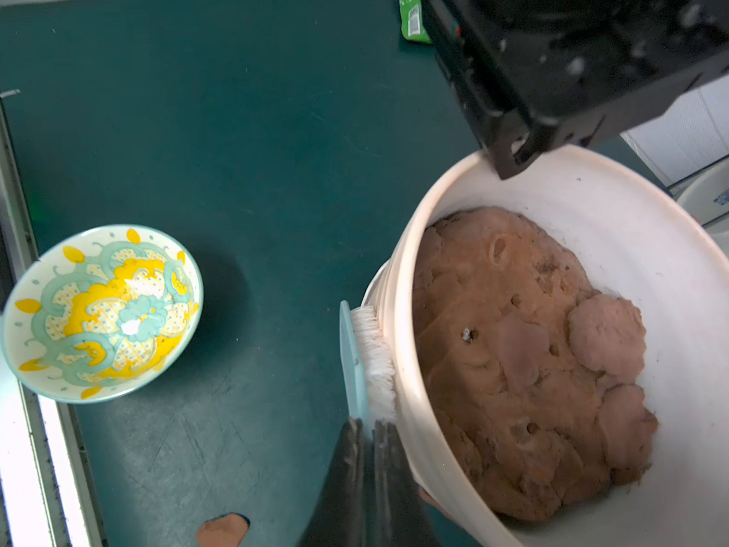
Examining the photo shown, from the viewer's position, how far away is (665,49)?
0.094m

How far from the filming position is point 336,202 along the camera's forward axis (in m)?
0.354

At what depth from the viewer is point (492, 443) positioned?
17.8 cm

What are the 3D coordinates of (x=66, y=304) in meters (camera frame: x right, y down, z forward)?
(-0.243, 0.023, 0.244)

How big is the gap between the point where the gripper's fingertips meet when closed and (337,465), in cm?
2.2

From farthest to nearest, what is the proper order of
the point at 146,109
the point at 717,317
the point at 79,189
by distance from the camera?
the point at 146,109
the point at 79,189
the point at 717,317

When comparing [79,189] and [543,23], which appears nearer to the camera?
[543,23]

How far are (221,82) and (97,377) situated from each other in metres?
0.343

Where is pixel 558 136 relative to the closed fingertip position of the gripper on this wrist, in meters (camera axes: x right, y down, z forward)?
(0.065, -0.091, 0.006)

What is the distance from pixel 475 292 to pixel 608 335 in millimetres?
90

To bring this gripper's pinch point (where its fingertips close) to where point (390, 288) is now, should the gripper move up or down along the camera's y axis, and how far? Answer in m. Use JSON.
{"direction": "up", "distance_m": 0.043}

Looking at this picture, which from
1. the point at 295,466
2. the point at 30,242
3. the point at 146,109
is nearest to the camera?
the point at 295,466

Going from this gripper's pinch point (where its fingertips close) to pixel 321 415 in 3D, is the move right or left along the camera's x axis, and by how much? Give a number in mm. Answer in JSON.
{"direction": "left", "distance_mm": 37}

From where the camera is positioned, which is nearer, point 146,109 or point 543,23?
point 543,23

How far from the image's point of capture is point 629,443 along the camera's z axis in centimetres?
19.3

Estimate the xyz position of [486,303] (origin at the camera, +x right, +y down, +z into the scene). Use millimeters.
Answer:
(79, 18, 201)

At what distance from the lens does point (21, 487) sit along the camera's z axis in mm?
225

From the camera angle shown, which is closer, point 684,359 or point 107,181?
point 684,359

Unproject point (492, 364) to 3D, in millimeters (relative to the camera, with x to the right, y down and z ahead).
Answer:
(78, 52, 190)

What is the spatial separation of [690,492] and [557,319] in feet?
0.330

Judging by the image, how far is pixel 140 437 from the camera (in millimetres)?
247

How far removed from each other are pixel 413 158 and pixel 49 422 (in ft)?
1.421

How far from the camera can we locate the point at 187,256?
9.61 inches

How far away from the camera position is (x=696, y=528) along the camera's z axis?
15.4cm

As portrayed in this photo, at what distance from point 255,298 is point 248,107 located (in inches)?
9.28

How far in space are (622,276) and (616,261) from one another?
0.010 metres

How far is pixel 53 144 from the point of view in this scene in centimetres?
31.8
